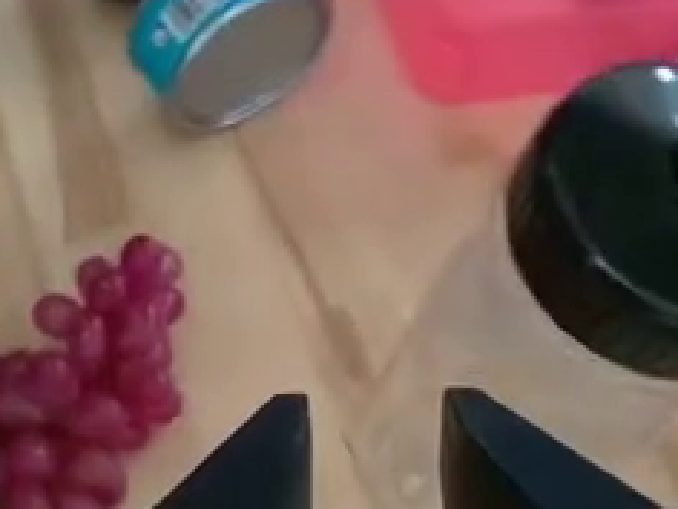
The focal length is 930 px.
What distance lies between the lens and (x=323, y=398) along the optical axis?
1.229ft

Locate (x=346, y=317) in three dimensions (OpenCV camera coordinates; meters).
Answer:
(0.003, 0.027, 0.393)

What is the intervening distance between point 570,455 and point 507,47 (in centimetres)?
35.5

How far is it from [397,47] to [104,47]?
141mm

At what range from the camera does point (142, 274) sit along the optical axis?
1.118ft

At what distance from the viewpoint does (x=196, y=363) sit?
373 millimetres

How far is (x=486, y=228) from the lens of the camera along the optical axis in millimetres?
216

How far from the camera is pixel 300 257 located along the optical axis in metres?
0.403

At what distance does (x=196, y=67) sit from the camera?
0.372 metres

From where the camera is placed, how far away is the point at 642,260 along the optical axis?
180 mm

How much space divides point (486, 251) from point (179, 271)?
0.583ft

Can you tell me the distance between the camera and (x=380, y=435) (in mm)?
334

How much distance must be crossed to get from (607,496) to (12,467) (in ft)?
0.878

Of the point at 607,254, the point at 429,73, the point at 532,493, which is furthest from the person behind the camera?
the point at 429,73

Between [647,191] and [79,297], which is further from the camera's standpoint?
[79,297]

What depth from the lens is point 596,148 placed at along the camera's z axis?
0.622 feet

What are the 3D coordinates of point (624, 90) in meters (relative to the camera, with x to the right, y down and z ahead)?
(0.059, -0.034, 0.197)

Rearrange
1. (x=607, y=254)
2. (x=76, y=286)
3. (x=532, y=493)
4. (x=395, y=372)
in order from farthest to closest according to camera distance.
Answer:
(x=76, y=286), (x=395, y=372), (x=607, y=254), (x=532, y=493)

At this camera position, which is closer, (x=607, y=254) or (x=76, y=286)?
(x=607, y=254)

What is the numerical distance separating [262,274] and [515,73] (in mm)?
154

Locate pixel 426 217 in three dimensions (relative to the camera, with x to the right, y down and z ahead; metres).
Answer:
(0.039, -0.016, 0.424)

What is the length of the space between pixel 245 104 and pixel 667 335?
275 millimetres

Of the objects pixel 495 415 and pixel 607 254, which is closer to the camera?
pixel 495 415
